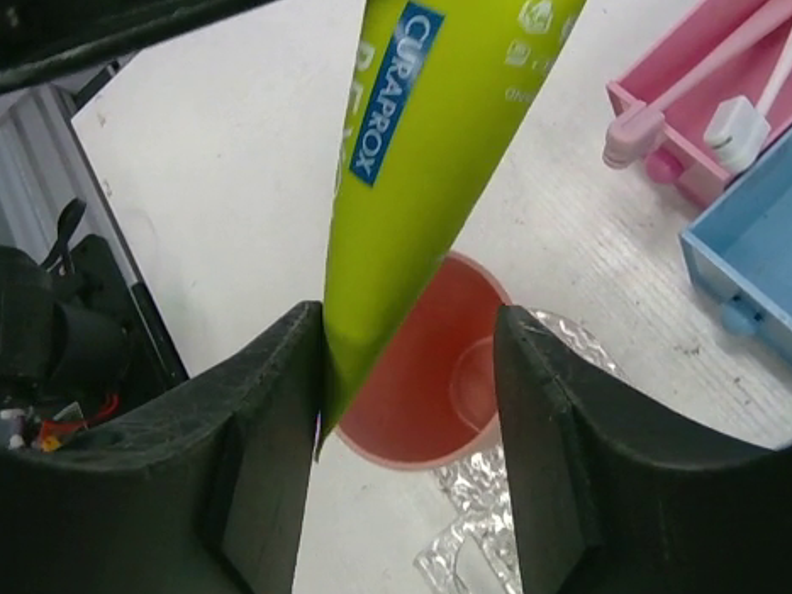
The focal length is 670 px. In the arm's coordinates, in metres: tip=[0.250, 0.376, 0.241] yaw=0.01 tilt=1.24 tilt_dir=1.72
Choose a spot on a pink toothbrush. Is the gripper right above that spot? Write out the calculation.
Pink toothbrush: pixel (633, 134)
Where the gripper would land: (407, 319)
Gap right in the image: about 0.045 m
Gap up in the image: about 0.108 m
Image right, in the arm's axes = (cos(yaw), sin(yaw)) = (cos(0.01), sin(0.01)) = (1.000, 0.010)
Image up, in the arm's axes = (-sin(yaw), cos(yaw)) = (-0.010, 1.000)
Move = gap right * image right + gap up * image up = 0.045 * (1.000, 0.010) + 0.108 * (-0.010, 1.000) = (0.044, 0.108) m
Target = tip + move = (0.250, 0.376) + (0.044, 0.108) = (0.294, 0.484) m
Length of the move = sqrt(0.044^2 + 0.108^2) = 0.117 m
Lined up (within 0.02 m)? 0.117 >= 0.02, so no
